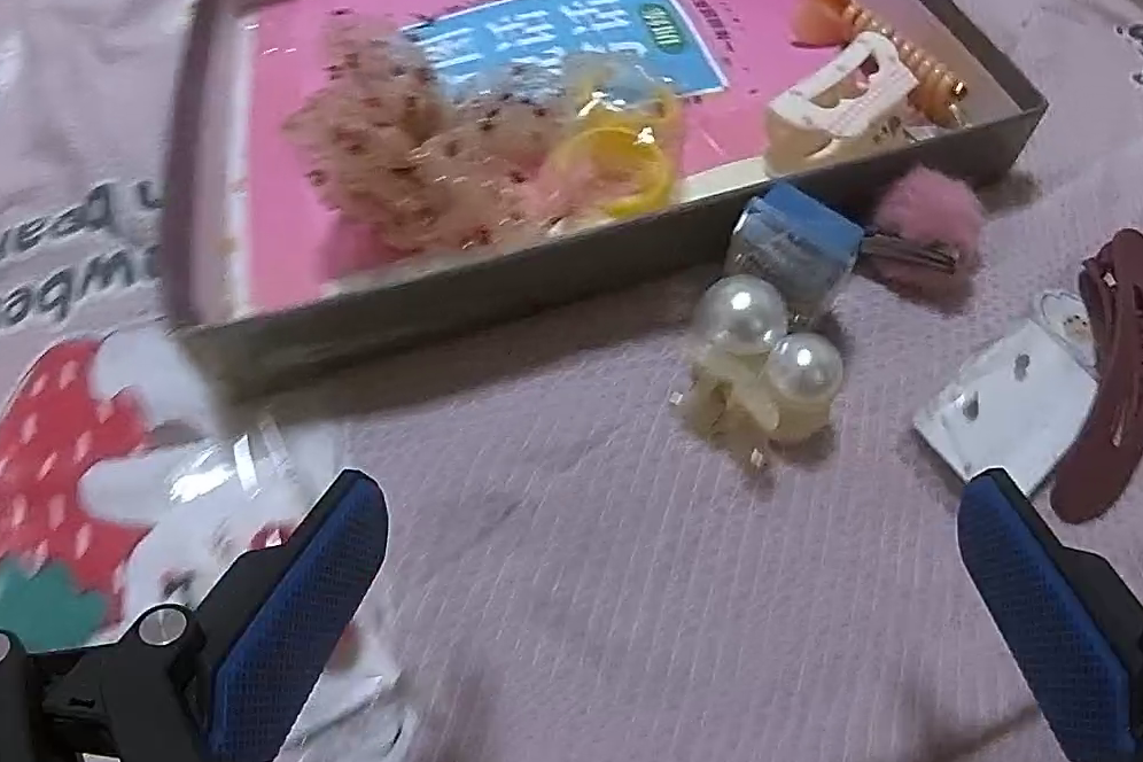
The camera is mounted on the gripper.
In Hebrew reading order, which of the peach scrunchie near x=395, y=148 or the pearl clip near x=768, y=366 would be read last?
a: the peach scrunchie
b: the pearl clip
=> a
Which way could the maroon hair clip near x=1124, y=389 slide in the image and risk hitting the blue clip near x=802, y=240, left or right?
a: right
b: left
=> b
Which horizontal direction in the image must a gripper holding the peach scrunchie near x=395, y=148 go to deliver it to the maroon hair clip near x=1124, y=389, right or left?
a: right
b: left
=> a
For someone standing behind the camera and looking the same way, is the blue clip near x=802, y=240 to their right or left?
a: right
b: left
=> a
Rotating the image by a full turn, which half holds the pearl clip near x=768, y=366, right or left?
a: left
b: right
=> b
